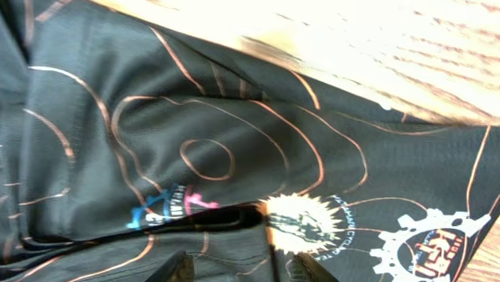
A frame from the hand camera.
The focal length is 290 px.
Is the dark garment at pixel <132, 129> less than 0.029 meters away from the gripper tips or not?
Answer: Nope
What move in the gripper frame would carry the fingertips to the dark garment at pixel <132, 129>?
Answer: 0.044 meters left, then 0.034 meters up, then 0.041 meters forward
